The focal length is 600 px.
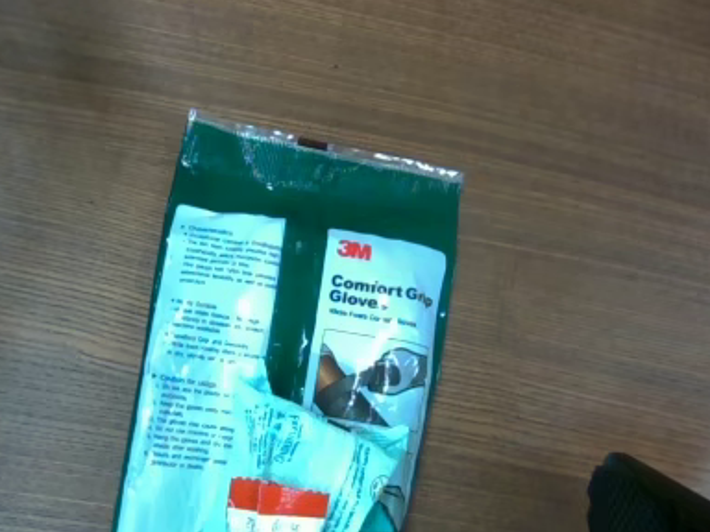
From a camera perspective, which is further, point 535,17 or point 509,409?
point 535,17

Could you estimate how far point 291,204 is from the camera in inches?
11.06

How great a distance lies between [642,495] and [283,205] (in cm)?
21.5

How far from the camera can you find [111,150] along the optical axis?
0.275 m

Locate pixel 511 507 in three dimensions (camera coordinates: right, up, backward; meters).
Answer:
(0.073, -0.114, -0.291)

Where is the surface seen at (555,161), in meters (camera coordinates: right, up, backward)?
(0.105, 0.055, -0.334)

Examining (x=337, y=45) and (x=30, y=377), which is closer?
(x=30, y=377)

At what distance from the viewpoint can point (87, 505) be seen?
0.243m

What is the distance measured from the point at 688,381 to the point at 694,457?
38 mm

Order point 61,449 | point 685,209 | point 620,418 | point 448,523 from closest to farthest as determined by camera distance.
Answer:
point 61,449 → point 448,523 → point 620,418 → point 685,209

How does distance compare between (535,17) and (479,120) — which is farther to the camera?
(535,17)

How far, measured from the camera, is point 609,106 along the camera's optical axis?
0.349 meters

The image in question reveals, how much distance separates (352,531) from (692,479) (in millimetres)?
196

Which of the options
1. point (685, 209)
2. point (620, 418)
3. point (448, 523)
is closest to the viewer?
point (448, 523)

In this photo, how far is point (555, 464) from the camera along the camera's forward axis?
30.1 cm

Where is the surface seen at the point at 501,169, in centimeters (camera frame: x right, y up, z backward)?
(7.5, 5.1, -32.5)

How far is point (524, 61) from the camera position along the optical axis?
1.119 ft

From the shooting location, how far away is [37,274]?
25.5cm

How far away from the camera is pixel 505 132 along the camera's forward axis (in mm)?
330

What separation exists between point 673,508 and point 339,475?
15.4 centimetres

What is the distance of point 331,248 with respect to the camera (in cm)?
27.7

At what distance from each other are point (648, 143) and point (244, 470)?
280 mm

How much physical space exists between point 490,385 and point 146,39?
0.788 ft
